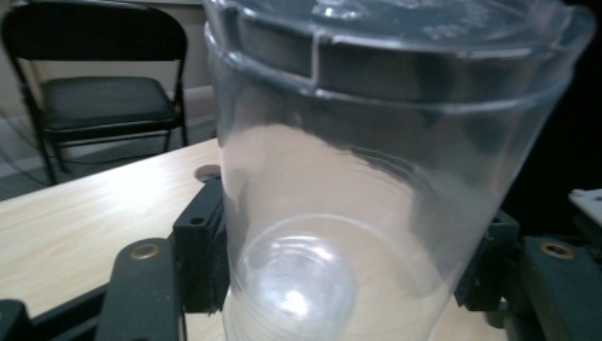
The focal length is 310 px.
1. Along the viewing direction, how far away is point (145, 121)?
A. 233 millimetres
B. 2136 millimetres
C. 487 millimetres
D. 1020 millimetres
D. 1020 millimetres
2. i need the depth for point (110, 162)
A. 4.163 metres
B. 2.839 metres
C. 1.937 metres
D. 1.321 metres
D. 1.321 metres
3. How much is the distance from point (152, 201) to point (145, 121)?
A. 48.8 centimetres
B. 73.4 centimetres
B. 73.4 centimetres
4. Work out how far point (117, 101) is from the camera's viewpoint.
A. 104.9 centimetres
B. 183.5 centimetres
A. 104.9 centimetres
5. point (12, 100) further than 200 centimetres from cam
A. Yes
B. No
B. No
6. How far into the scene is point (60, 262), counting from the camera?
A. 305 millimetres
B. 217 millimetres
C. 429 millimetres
A. 305 millimetres
